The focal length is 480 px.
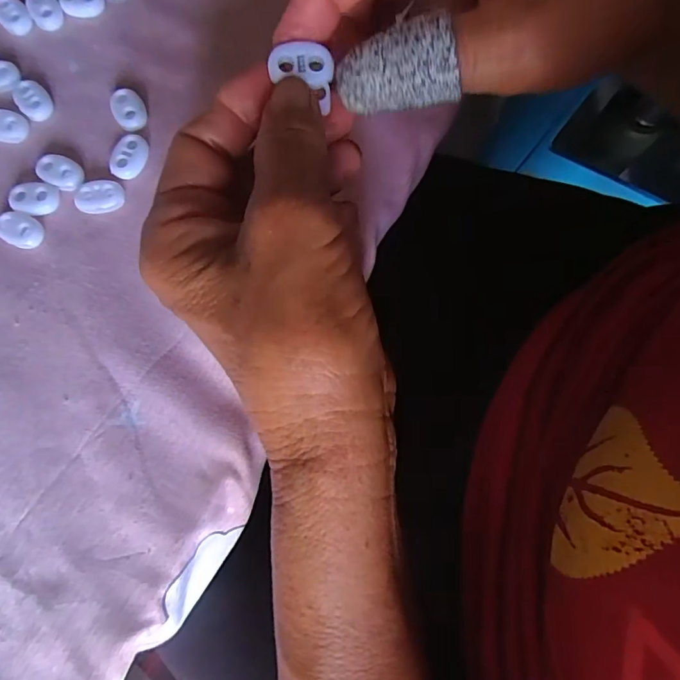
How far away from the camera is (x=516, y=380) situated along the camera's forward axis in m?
0.20

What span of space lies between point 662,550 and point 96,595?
0.663 ft

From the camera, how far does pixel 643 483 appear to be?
11.6 cm

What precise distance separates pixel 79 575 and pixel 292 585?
118 millimetres

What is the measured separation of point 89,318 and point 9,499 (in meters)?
0.08

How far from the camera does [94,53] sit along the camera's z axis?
0.24 meters

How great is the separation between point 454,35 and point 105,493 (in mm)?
216

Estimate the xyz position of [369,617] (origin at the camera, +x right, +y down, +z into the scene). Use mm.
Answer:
(8, 78, 135)

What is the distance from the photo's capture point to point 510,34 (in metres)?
0.15

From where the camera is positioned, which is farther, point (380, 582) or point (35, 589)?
point (35, 589)

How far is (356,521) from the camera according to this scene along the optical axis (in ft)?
0.43

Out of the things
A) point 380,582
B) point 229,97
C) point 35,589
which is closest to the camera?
point 380,582

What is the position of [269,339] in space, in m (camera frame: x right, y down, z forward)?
(-0.018, 0.000, 0.123)

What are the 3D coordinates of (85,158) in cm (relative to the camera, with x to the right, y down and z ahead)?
(-12.4, -8.9, 23.3)

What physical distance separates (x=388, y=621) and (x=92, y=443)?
143mm

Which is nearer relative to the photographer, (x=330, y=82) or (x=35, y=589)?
(x=330, y=82)

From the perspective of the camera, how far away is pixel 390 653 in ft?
0.46

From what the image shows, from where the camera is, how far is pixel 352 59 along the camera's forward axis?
15.6cm

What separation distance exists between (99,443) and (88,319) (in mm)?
56

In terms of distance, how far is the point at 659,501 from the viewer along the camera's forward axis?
0.11 m

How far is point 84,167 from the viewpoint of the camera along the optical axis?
0.762ft

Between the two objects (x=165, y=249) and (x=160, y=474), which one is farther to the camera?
(x=160, y=474)

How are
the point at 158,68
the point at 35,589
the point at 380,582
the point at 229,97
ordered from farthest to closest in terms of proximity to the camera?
1. the point at 158,68
2. the point at 35,589
3. the point at 229,97
4. the point at 380,582
